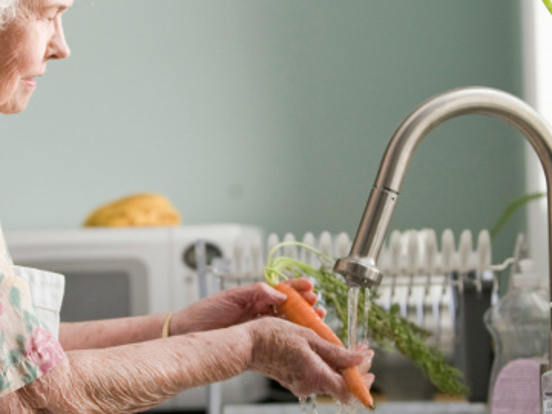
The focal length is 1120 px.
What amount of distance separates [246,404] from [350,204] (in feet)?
2.28

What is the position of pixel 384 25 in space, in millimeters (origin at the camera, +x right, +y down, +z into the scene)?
(255, -430, 2684)

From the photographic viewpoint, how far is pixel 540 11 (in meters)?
2.29

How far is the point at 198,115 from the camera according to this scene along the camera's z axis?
2.71 m

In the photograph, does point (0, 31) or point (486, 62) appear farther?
point (486, 62)

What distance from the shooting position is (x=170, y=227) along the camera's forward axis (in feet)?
6.84

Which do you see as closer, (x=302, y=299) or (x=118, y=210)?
(x=302, y=299)

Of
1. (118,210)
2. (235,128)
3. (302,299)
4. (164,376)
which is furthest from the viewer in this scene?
(235,128)

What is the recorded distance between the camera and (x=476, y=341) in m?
1.88

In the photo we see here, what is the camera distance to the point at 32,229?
2.75m

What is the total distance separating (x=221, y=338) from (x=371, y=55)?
1.72 m

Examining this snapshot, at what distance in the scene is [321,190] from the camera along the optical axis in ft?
8.77

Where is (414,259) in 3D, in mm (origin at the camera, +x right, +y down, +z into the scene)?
(226, 87, 1846)

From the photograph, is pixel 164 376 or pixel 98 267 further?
pixel 98 267

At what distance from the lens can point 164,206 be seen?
7.57 feet

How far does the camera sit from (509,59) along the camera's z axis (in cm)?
263

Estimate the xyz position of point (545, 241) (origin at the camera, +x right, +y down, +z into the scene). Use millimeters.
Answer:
(512, 66, 2173)

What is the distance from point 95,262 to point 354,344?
3.39 ft

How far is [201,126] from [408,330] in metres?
1.12

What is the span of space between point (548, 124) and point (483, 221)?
1.55m

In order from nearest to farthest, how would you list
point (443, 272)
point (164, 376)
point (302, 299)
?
point (164, 376)
point (302, 299)
point (443, 272)

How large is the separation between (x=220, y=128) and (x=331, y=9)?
39 centimetres

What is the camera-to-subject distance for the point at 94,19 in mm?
2743
